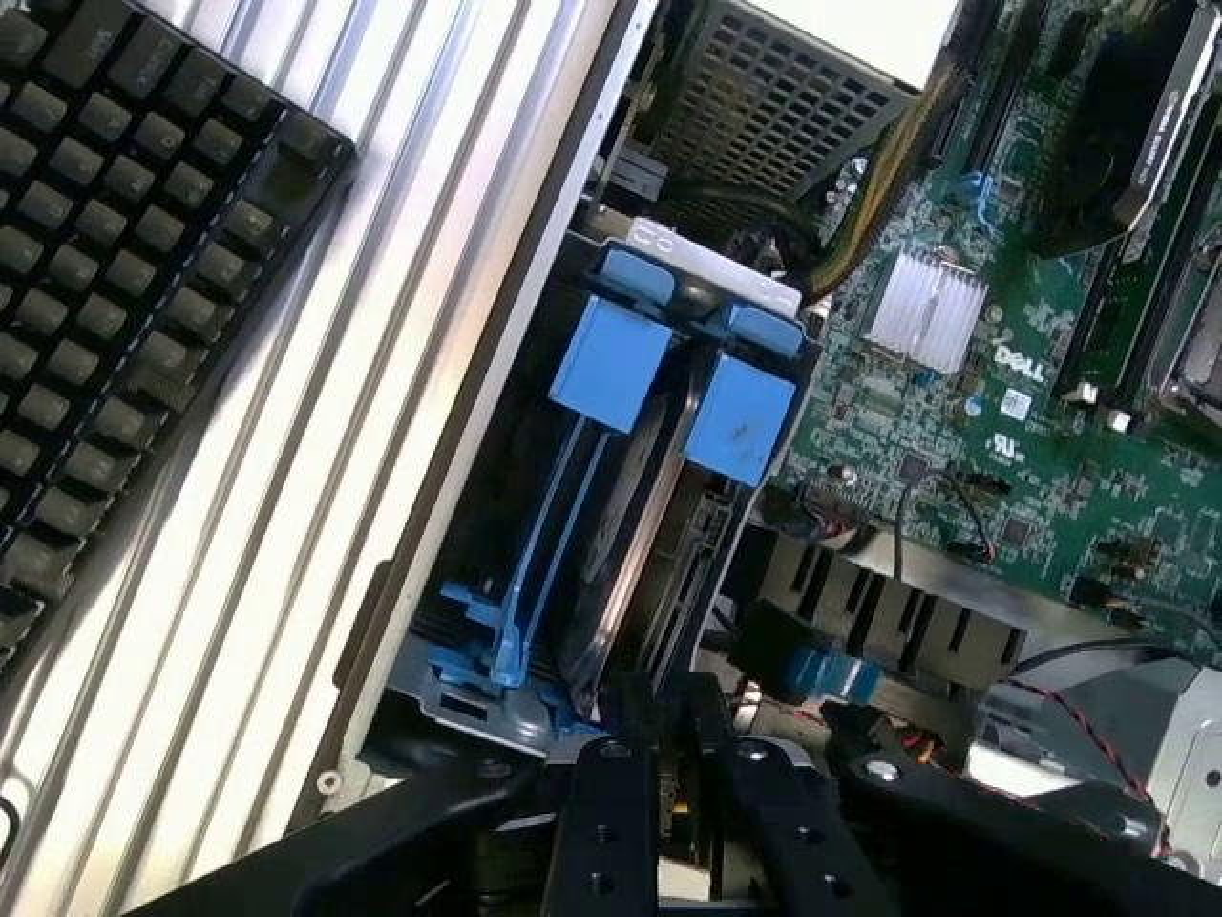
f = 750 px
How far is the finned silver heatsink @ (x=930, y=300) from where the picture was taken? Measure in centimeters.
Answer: ~32.0 cm
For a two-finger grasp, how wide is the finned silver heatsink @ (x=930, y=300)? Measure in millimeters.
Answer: ~43 mm
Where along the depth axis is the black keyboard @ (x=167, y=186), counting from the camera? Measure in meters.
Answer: ~0.273 m
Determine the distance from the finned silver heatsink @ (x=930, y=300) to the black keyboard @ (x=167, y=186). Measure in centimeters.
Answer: ~30.5 cm
